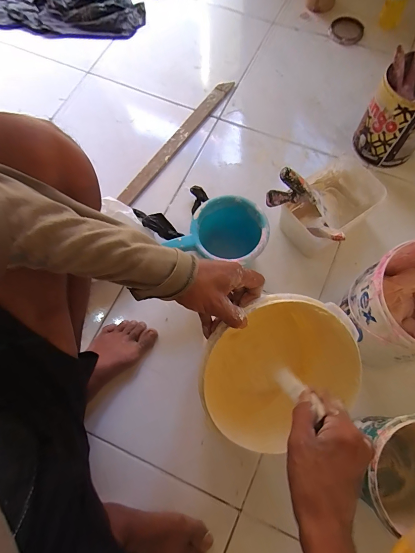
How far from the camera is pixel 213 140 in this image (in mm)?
795

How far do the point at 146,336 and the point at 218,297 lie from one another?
0.328m

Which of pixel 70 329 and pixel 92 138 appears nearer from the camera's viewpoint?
pixel 70 329

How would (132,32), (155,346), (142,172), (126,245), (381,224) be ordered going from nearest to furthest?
(126,245), (155,346), (381,224), (142,172), (132,32)

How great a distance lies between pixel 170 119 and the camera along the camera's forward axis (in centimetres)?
81.3

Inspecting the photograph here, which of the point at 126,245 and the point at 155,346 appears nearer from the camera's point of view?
the point at 126,245

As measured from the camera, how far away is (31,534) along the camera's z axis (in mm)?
250

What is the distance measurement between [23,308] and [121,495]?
0.394 m

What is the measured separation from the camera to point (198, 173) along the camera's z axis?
0.754 m

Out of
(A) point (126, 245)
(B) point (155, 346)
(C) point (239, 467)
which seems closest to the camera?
(A) point (126, 245)

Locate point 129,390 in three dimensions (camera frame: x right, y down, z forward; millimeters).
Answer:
(-156, 232, 549)

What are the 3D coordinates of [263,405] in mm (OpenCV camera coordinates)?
(91, 211, 428)

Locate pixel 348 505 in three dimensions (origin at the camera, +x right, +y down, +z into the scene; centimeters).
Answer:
(11.4, 18.5, 19.9)

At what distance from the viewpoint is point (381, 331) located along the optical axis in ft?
1.387

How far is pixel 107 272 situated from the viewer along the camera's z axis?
10.62 inches

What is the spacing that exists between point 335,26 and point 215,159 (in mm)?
597

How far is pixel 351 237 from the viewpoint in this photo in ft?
2.121

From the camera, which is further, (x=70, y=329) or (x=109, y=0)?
(x=109, y=0)

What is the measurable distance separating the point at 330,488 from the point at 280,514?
1.081ft

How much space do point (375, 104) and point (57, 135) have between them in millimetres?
669

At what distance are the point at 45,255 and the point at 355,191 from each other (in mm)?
655

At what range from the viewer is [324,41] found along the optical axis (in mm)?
910

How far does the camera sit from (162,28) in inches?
38.51
